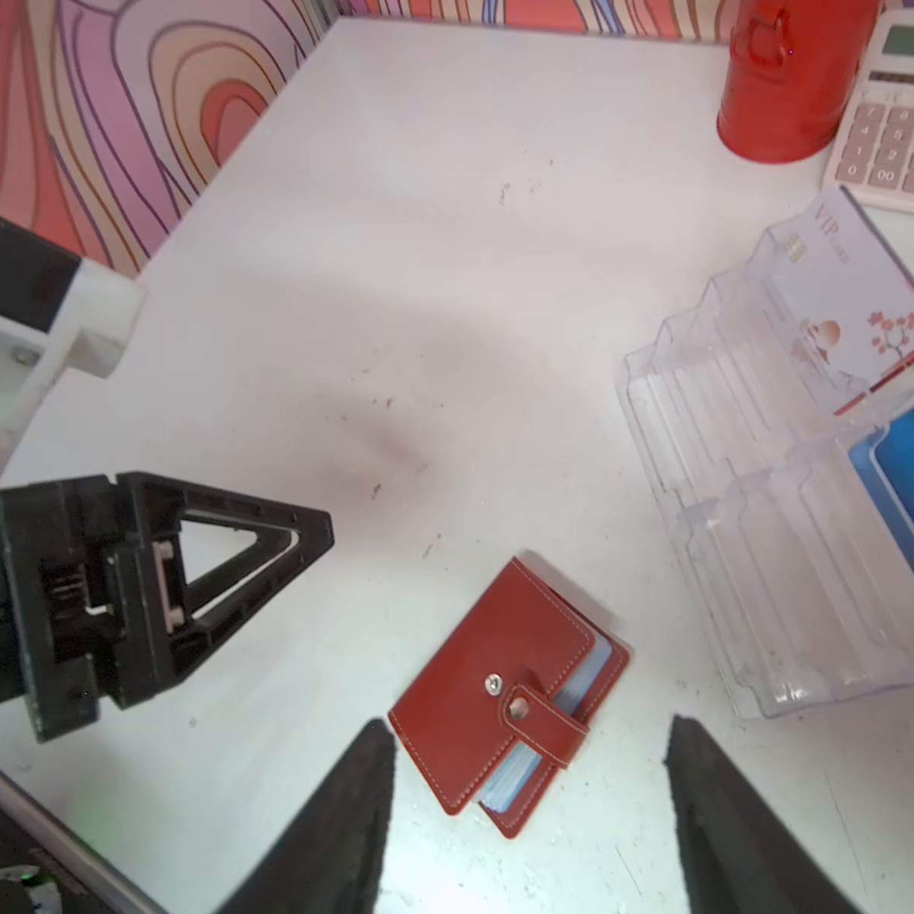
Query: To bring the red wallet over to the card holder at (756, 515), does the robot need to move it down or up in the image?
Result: up
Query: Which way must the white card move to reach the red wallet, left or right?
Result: left
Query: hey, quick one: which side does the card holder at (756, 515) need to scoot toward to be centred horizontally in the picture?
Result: left
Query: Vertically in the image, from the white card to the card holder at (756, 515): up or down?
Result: down
